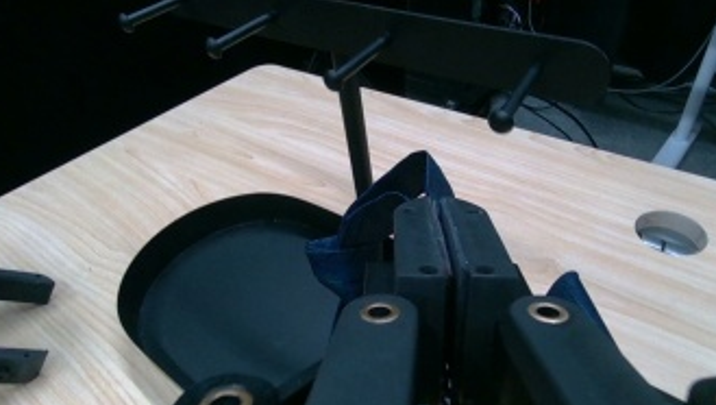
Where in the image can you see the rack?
[371, 38]

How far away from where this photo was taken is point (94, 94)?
1.132 m

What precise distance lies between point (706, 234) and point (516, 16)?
1582mm

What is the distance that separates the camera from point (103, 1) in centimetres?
110.0

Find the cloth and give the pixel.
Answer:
(377, 216)

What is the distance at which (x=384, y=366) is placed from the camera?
0.194 feet

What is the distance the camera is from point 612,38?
1309 millimetres

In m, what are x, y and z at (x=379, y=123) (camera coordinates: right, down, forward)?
(0.025, -0.085, 0.515)

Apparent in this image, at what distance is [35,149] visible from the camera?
3.466ft

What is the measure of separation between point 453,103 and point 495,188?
129.2 centimetres

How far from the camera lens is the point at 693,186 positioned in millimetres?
370

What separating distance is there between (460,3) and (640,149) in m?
0.724

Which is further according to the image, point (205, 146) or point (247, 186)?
point (205, 146)

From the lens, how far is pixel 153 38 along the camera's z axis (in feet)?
4.005

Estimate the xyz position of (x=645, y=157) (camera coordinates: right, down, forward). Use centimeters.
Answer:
(88.6, -13.9, 139.2)

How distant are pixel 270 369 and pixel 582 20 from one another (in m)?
1.581

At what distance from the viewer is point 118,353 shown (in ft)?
1.063

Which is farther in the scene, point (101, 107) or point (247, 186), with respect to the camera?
point (101, 107)

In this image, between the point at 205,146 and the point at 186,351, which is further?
the point at 205,146
